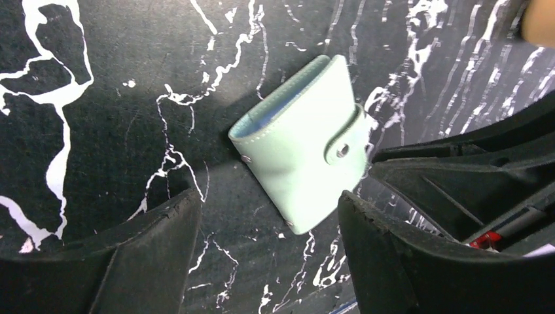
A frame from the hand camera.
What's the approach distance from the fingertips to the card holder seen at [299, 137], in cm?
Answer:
3 cm.
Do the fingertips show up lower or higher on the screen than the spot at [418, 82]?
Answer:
In the camera image, the fingertips appear lower than the spot at [418, 82].
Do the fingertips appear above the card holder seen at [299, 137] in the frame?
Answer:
No.
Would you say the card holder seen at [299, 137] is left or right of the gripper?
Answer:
The answer is right.
